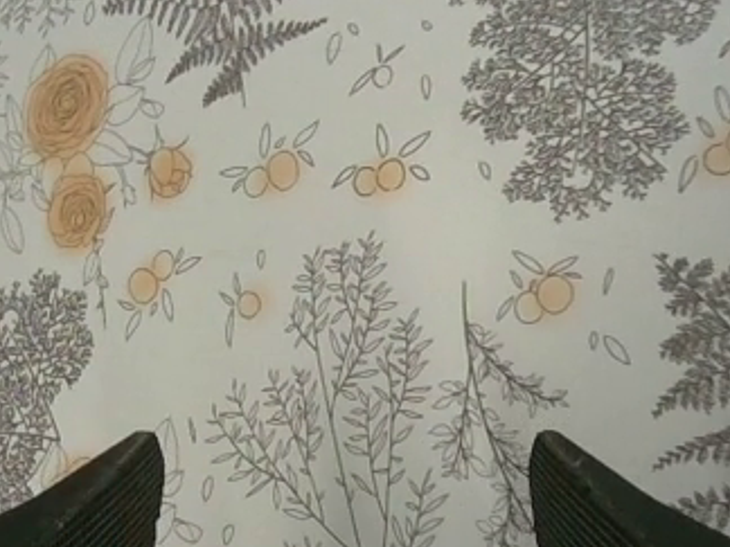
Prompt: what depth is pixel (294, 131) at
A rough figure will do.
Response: Approximately 28 cm.

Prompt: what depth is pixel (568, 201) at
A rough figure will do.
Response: Approximately 24 cm.

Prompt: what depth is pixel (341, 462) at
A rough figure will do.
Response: Approximately 25 cm.

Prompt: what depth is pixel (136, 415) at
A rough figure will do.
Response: Approximately 28 cm.

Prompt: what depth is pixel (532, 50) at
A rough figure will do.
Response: Approximately 25 cm.

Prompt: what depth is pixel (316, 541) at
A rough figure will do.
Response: Approximately 25 cm.

